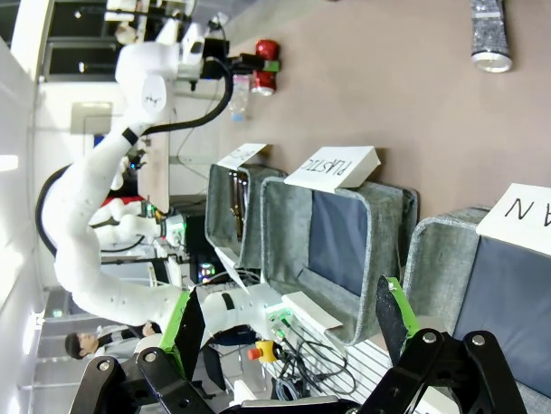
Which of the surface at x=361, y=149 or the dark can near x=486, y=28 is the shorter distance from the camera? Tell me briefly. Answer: The dark can near x=486, y=28, by the look of it.
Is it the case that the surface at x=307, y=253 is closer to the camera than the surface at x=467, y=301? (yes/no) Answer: No.
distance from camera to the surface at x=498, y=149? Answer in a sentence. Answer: It's roughly 0.325 m from the lens.
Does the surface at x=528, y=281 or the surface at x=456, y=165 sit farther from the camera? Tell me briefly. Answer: Probably the surface at x=456, y=165.
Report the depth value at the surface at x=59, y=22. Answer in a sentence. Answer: It's roughly 4.096 m from the lens.
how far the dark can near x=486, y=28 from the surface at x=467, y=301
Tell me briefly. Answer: Straight line: 0.330 m.
